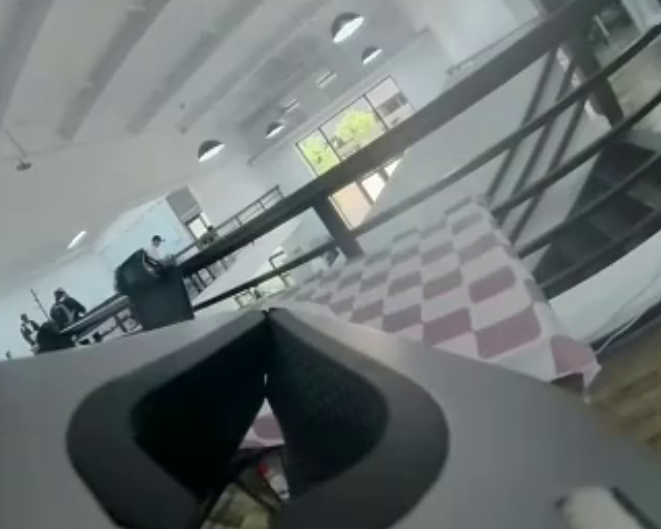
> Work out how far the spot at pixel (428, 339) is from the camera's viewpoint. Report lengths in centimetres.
60
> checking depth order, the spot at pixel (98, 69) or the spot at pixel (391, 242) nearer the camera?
spot at pixel (391, 242)
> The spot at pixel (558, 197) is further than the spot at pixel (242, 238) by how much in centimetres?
95
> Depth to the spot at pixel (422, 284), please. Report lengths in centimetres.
77
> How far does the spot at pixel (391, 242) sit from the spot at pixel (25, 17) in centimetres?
409
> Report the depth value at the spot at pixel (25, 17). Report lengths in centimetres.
157
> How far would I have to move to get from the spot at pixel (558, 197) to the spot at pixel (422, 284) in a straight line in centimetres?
235
